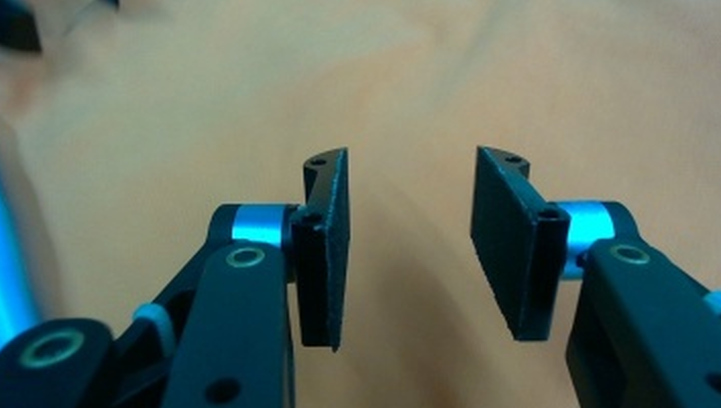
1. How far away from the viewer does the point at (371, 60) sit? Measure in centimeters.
20.1
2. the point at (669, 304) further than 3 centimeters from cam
yes
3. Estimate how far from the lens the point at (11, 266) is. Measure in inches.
6.3
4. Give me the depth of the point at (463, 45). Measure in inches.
7.7
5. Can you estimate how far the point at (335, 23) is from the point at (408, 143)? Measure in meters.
0.090
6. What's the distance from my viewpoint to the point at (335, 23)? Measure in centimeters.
22.2
